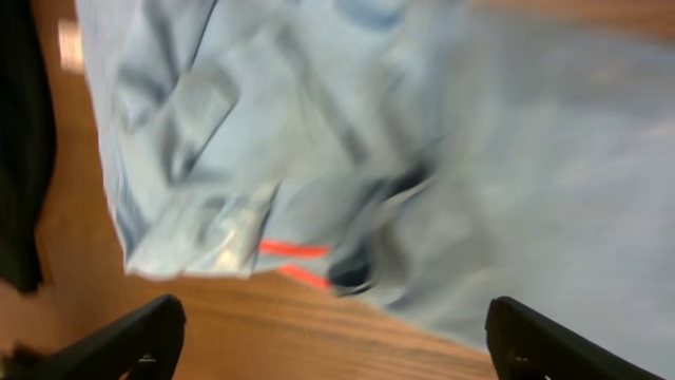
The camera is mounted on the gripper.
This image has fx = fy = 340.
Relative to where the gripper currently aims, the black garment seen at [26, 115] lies 26.1 cm left and 0.8 cm up.
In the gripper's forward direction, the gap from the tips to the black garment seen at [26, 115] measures 21.2 cm.
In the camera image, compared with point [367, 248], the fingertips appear lower.
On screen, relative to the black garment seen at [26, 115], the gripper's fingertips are lower.
